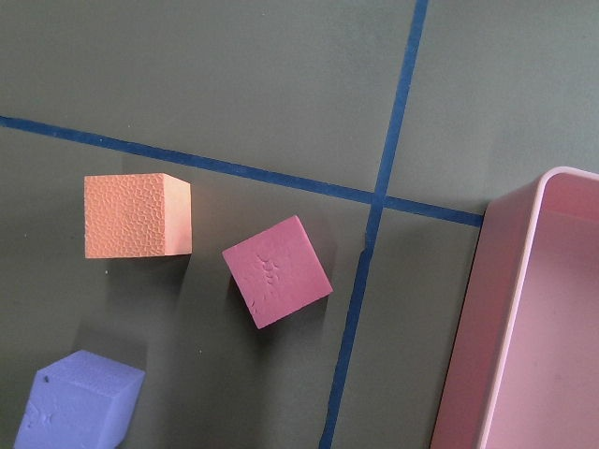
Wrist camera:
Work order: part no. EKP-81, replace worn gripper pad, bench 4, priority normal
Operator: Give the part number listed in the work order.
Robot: EKP-81
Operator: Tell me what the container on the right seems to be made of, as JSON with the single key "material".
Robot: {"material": "plastic"}
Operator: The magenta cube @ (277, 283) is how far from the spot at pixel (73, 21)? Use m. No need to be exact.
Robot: approx 0.30 m
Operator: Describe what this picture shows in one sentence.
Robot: Three coloured blocks, one orange, one pinkish-red and one bluish-purple, sit on a grey surface marked with crossing blue lines, next to part of a pink container.
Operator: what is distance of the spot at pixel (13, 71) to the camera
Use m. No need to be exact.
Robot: Roughly 0.38 m.
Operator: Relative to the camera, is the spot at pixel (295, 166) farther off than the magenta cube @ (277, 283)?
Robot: Yes.
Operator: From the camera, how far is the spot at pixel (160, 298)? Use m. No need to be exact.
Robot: Estimated at 0.37 m.
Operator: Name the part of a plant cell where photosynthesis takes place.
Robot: The chloroplast
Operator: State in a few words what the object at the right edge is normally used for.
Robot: Holding or storing things
